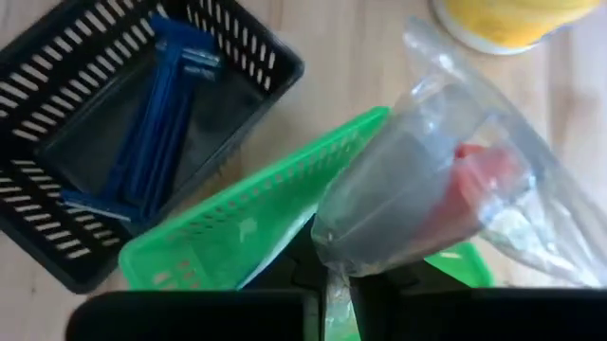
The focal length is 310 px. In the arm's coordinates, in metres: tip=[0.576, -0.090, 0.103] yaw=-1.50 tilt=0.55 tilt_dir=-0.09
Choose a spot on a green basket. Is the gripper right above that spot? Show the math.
Green basket: pixel (207, 250)
Going straight down, the gripper lands at: (313, 227)
Offset right in the picture ≈ -0.065 m
Offset up in the picture ≈ -0.013 m
Picture right, in the arm's axes = (cos(yaw), sin(yaw)) = (cos(-1.50), sin(-1.50)) = (0.071, -0.997)
Picture up, in the arm's axes = (-sin(yaw), cos(yaw)) = (0.997, 0.071)
Move = offset right * picture right + offset up * picture up = -0.065 * (0.071, -0.997) + (-0.013) * (0.997, 0.071) = (-0.018, 0.064) m
Target = tip + move = (0.576, -0.090) + (-0.018, 0.064) = (0.558, -0.026) m
Distance to move = sqrt((-0.018)^2 + 0.064^2) = 0.066 m
Lined up (within 0.02 m)? 0.066 >= 0.02, so no
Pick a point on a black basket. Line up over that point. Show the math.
Black basket: pixel (77, 64)
Going straight down, the gripper lands at: (313, 227)
Offset right in the picture ≈ -0.139 m
Offset up in the picture ≈ 0.091 m
Picture right, in the arm's axes = (cos(yaw), sin(yaw)) = (cos(-1.50), sin(-1.50)) = (0.071, -0.997)
Picture up, in the arm's axes = (-sin(yaw), cos(yaw)) = (0.997, 0.071)
Move = offset right * picture right + offset up * picture up = -0.139 * (0.071, -0.997) + 0.091 * (0.997, 0.071) = (0.081, 0.145) m
Target = tip + move = (0.576, -0.090) + (0.081, 0.145) = (0.657, 0.055) m
Distance to move = sqrt(0.081^2 + 0.145^2) = 0.166 m
Already lined up (within 0.02 m)? 0.166 >= 0.02, so no
